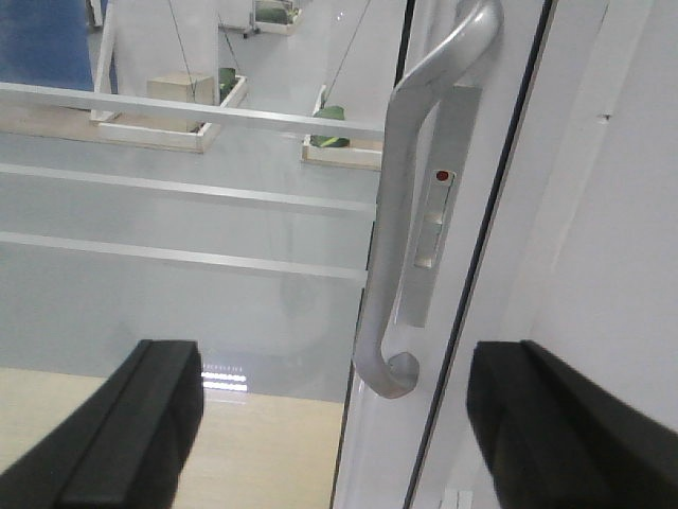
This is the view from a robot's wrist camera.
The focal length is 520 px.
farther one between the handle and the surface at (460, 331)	surface at (460, 331)
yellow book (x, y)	Can't see any yellow book.
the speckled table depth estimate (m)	Not in the image.
